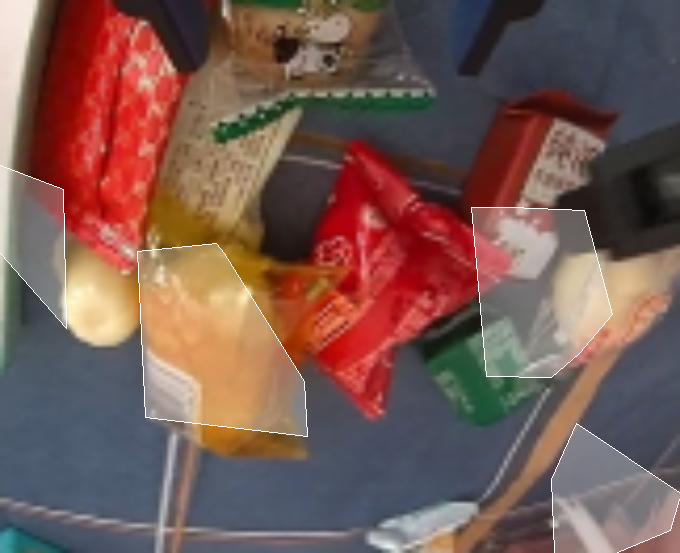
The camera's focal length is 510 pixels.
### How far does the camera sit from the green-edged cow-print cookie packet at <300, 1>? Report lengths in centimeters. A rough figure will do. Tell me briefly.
12 centimeters.

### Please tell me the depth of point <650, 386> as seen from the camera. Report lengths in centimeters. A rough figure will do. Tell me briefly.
I'd say 32 centimeters.

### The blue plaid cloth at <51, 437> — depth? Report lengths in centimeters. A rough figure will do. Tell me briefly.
Depth: 22 centimeters.

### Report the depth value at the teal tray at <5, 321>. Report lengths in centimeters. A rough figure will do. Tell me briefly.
Somewhere near 15 centimeters.

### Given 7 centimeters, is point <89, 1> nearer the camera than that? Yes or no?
No

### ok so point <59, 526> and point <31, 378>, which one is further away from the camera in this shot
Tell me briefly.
That would be point <59, 526>.

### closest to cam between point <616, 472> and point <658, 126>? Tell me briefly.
Point <658, 126> is the nearer one.

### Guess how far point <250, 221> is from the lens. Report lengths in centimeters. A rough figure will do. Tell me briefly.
Depth: 17 centimeters.

